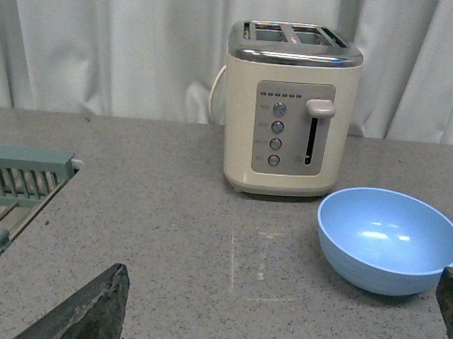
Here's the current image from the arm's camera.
What's the approach-axis offset to the blue bowl at pixel x=386, y=240 from the fingertips, in inches? Reply in plain English.
=> Looking down the gripper's axis, the fingertips are behind the blue bowl at pixel x=386, y=240 by 10.6 inches.
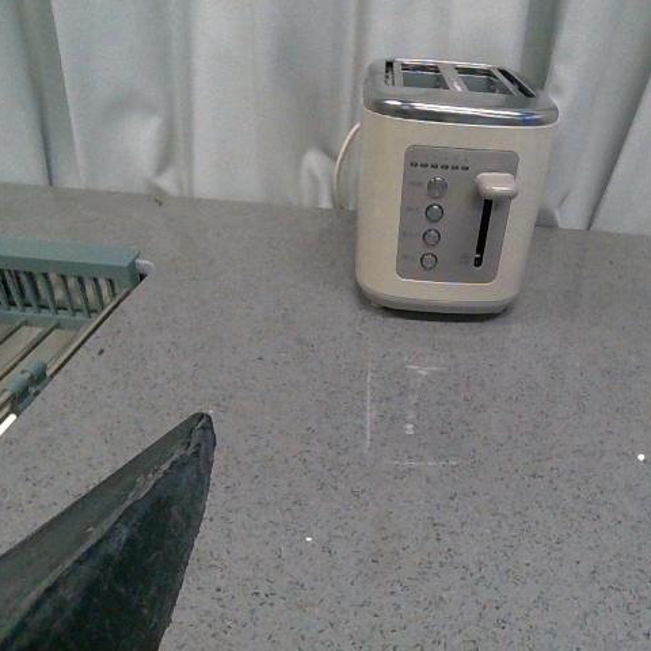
What's the approach-axis offset to the cream toaster at pixel x=455, y=134 from the fingertips, in inches? Reply in plain English.
=> Looking down the gripper's axis, the fingertips are behind the cream toaster at pixel x=455, y=134 by 13.3 inches.
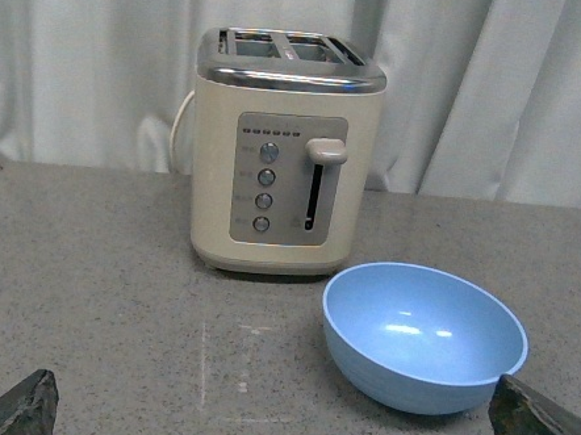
What's the approach-axis offset to the blue bowl at pixel x=423, y=341 from the fingertips, in inches? Reply in plain English.
=> Looking down the gripper's axis, the fingertips are behind the blue bowl at pixel x=423, y=341 by 10.4 inches.
